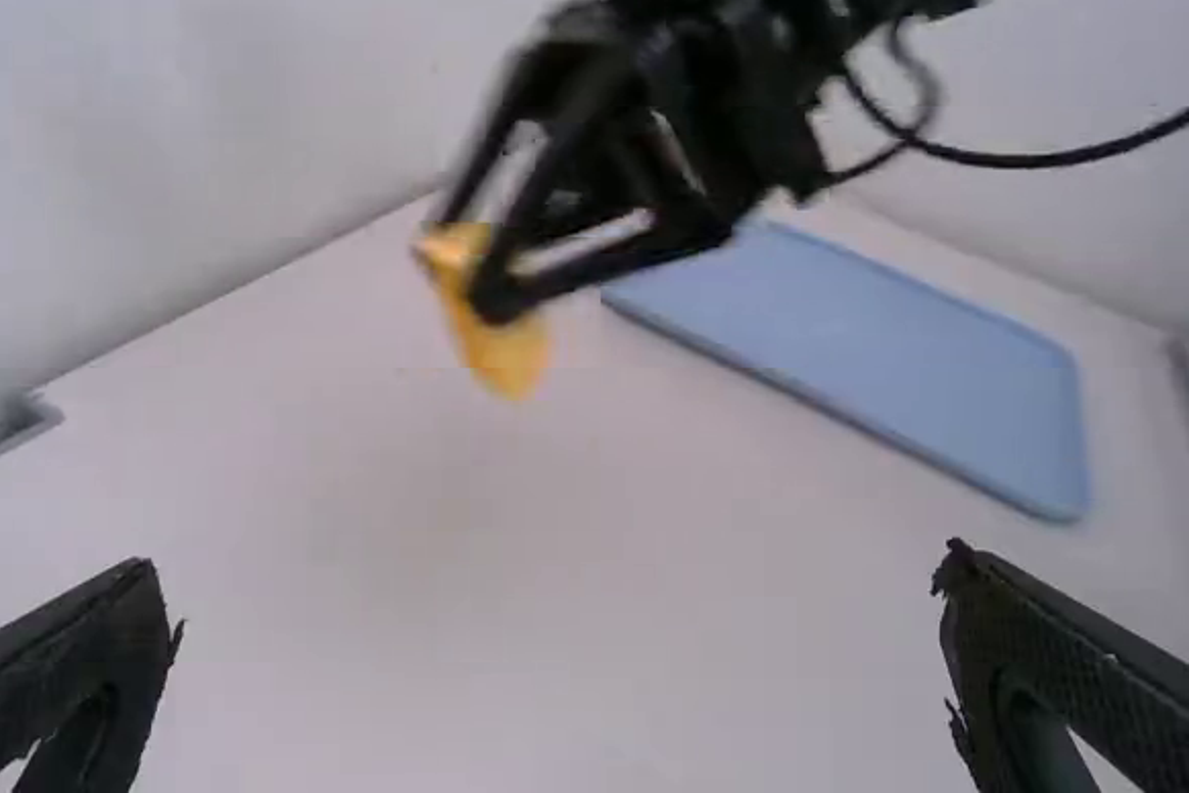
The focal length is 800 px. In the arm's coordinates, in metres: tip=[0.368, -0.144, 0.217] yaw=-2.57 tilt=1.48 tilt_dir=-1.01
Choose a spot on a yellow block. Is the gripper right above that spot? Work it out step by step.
Yellow block: at (507, 352)
Where the gripper would land: below the picture
Gap right in the picture ~ -0.005 m
Gap up in the picture ~ 0.141 m
Picture right, in the arm's axes = (cos(yaw), sin(yaw)) = (cos(-2.57), sin(-2.57)) = (-0.841, -0.541)
Picture up, in the arm's axes = (-sin(yaw), cos(yaw)) = (0.541, -0.841)
Move = gap right * picture right + gap up * picture up = -0.005 * (-0.841, -0.541) + 0.141 * (0.541, -0.841) = (0.080, -0.116) m
Goal = tip + move = (0.368, -0.144) + (0.080, -0.116) = (0.448, -0.260) m
Distance to move = sqrt(0.080**2 + (-0.116)**2) = 0.141 m
Lined up (within 0.02 m)? 0.141 >= 0.02, so no
